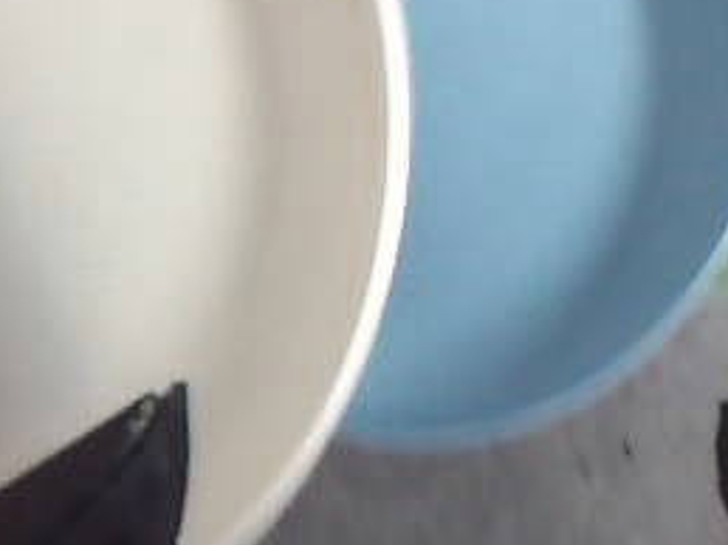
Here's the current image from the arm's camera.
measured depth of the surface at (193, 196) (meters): 0.274
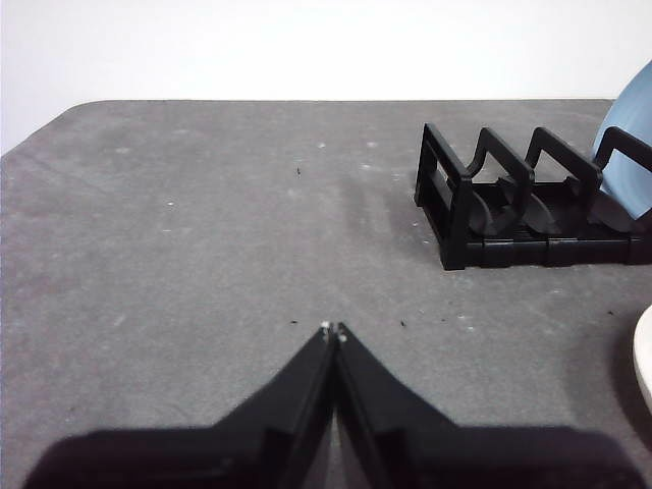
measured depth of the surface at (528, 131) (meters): 0.634
